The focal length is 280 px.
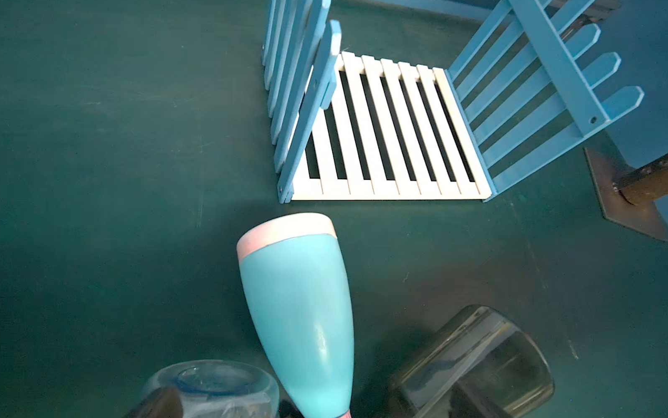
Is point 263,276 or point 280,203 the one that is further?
point 280,203

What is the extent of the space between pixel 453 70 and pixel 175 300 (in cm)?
47.1

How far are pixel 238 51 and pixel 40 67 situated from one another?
0.641ft

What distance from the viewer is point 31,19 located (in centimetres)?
27.9

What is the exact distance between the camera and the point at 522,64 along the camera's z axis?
1.156 feet

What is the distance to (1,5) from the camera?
0.274 meters

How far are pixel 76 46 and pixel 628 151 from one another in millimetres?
863

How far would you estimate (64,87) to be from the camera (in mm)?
262

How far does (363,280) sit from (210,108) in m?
0.239

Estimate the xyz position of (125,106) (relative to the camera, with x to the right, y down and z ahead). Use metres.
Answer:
(-0.210, -0.095, 0.274)

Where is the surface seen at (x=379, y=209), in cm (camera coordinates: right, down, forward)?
(5.1, 0.2, 32.9)

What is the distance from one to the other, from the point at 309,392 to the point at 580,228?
18.52 inches

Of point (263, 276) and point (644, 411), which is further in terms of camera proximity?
point (644, 411)

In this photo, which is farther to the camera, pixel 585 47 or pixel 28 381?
pixel 585 47

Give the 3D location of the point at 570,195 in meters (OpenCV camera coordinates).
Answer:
(0.367, -0.018, 0.465)

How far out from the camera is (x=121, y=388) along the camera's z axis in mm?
186

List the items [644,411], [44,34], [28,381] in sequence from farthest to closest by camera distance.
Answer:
[644,411] > [44,34] > [28,381]

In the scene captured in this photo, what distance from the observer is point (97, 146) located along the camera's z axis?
0.250 m

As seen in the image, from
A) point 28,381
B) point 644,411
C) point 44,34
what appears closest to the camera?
point 28,381

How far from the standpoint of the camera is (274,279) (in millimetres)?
185

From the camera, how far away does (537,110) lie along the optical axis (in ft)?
1.107

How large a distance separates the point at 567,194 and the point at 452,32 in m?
0.322

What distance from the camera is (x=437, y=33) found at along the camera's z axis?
0.520 m
